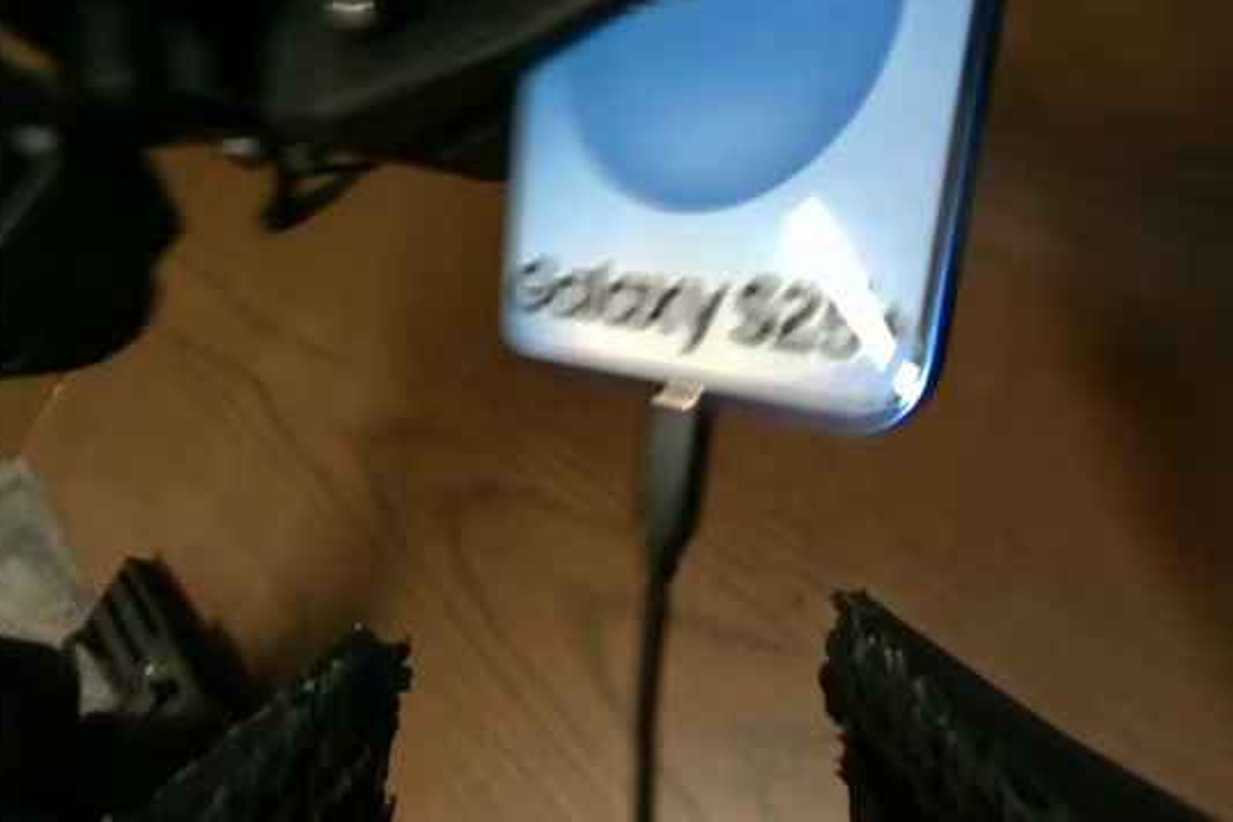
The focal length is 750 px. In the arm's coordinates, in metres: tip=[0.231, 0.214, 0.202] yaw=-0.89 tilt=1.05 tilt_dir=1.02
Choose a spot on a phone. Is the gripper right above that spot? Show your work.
Phone: pixel (745, 132)
Spot straight below the gripper: (897, 778)
Error right in the picture ≈ 0.034 m (measured parallel to the ground, though from here the point appears left of the landing spot)
Error up in the picture ≈ 0.068 m
Picture right, in the arm's axes = (cos(yaw), sin(yaw)) = (cos(-0.89), sin(-0.89)) = (0.629, -0.777)
Picture up, in the arm's axes = (-sin(yaw), cos(yaw)) = (0.777, 0.629)
Move = error right × picture right + error up × picture up = 0.034 × (0.629, -0.777) + 0.068 × (0.777, 0.629) = (0.074, 0.016) m
Goal = tip + move = (0.231, 0.214) + (0.074, 0.016) = (0.305, 0.230) m
Distance to move = √(0.074² + 0.016²) = 0.076 m
Lined up (within 0.02 m)? 0.076 ≥ 0.02, so no
